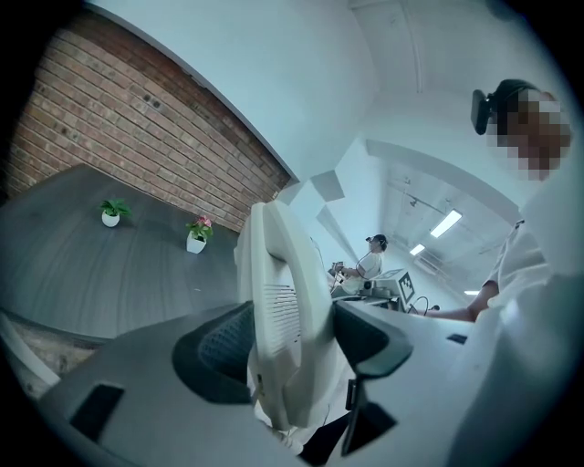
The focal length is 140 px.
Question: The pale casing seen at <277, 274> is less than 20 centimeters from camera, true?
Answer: Yes.

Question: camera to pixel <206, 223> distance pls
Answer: Depth: 51.8 centimeters.

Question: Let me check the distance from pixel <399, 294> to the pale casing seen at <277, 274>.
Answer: My estimate is 24.7 centimeters.

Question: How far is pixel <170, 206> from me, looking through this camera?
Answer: 66.0 centimeters, roughly.

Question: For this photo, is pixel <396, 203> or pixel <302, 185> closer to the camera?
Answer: Pretty sure it's pixel <302, 185>.

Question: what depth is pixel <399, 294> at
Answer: About 20.8 centimeters.

